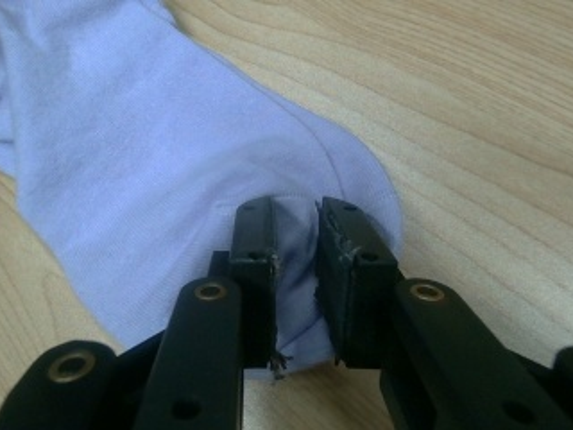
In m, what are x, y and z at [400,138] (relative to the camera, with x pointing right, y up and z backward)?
(0.035, 0.024, -0.125)

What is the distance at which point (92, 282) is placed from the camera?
0.104 m

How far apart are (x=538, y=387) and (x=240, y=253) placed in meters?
0.049

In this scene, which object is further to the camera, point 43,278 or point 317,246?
point 43,278

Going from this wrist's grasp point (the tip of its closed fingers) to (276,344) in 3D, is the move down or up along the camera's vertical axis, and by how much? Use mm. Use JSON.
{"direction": "down", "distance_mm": 24}

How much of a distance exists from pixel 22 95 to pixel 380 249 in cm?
12.5

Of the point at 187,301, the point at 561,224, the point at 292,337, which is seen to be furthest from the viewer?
the point at 561,224

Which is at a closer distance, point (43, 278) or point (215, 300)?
point (215, 300)

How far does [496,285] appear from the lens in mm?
108

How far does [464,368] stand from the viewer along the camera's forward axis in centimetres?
5.4

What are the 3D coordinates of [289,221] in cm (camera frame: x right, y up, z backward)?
(0.0, -0.2, -9.8)

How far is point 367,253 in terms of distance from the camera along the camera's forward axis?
0.248ft

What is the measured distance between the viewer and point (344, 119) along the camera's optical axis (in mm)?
130

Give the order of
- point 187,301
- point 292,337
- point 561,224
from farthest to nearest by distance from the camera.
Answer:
1. point 561,224
2. point 292,337
3. point 187,301

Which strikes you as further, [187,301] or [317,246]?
[317,246]

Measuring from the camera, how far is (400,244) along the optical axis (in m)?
0.114

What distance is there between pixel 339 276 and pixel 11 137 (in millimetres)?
130

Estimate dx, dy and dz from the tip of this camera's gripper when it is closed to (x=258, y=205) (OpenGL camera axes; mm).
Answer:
(-7, 9, 19)

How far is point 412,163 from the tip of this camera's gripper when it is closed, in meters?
0.045

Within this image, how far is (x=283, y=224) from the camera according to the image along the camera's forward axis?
0.098m

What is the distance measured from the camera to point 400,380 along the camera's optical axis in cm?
6.9

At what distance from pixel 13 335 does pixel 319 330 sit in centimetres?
10.1

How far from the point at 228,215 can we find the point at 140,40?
7.9cm

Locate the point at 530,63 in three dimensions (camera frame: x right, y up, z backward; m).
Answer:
(0.077, 0.048, -0.128)

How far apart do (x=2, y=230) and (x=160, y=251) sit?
76 millimetres

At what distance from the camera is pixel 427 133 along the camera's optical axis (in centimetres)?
12.5

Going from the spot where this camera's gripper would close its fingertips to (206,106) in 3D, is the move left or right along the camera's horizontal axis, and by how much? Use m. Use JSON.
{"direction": "left", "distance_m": 0.026}
